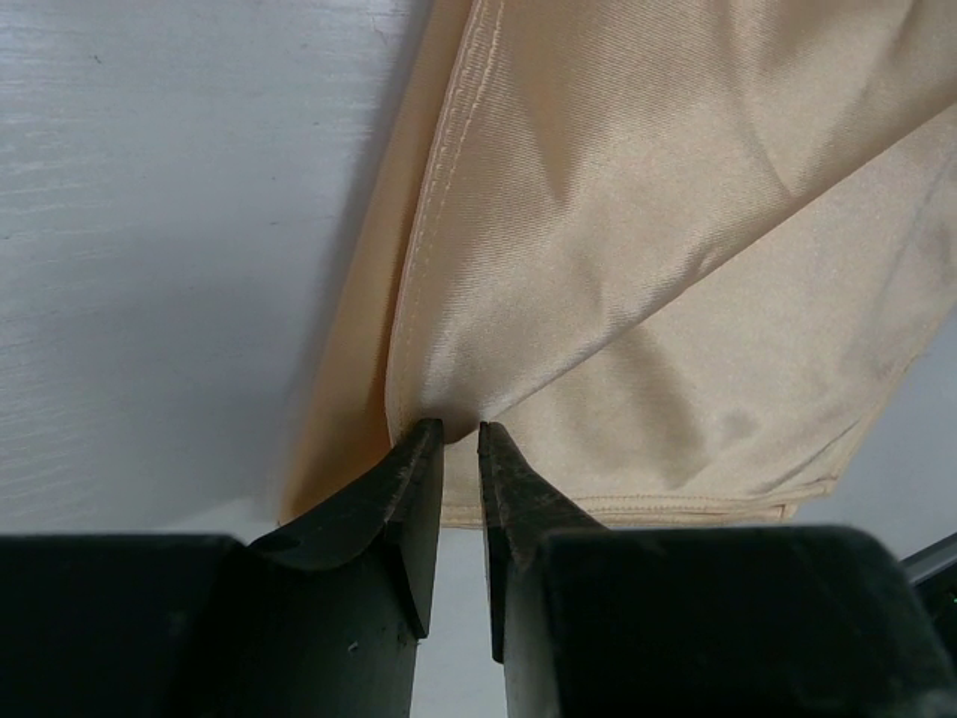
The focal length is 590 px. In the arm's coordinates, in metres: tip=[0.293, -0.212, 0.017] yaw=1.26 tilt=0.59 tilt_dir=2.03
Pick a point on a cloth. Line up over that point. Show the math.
Cloth: at (660, 238)
Spot straight below the gripper: (452, 421)
Offset right in the image ≈ 0.060 m
Offset up in the image ≈ 0.041 m
Image right, in the arm's axes = (cos(yaw), sin(yaw)) = (cos(1.26), sin(1.26)) = (0.306, 0.952)
Image up, in the arm's axes = (-sin(yaw), cos(yaw)) = (-0.952, 0.306)
Move = offset right · image right + offset up · image up = 0.060 · (0.306, 0.952) + 0.041 · (-0.952, 0.306) = (-0.021, 0.070) m
New position = tip + move = (0.293, -0.212) + (-0.021, 0.070) = (0.272, -0.142) m
Length of the move = √((-0.021)² + 0.070²) = 0.073 m
Already lined up (within 0.02 m)? 0.073 ≥ 0.02, so no
